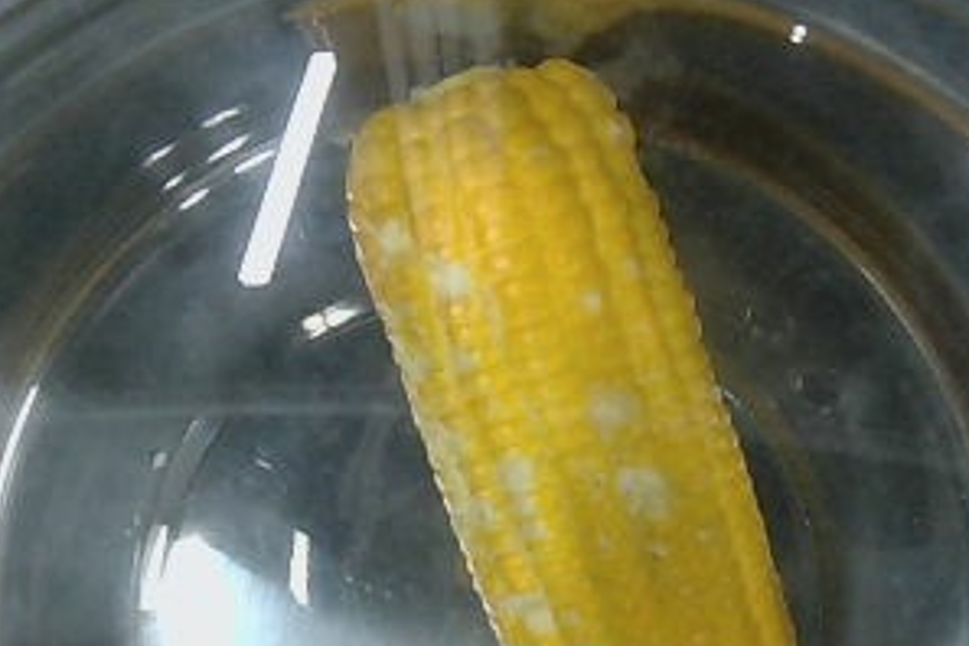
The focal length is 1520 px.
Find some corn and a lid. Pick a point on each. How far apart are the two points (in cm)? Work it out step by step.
Corn: pixel (513, 239), depth ≈ 22.3 cm
Lid: pixel (21, 530), depth ≈ 24.3 cm
Difference across the image ≈ 8.9 cm
Depth difference = 24.3 − 22.3 = 2.0 cm
Straight-line distance = √(difference across the image² + depth difference²) = √(8.9² + 2.0²) = 9.1 cm
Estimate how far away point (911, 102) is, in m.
0.196
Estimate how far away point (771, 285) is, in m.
0.256
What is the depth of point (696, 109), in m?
0.220
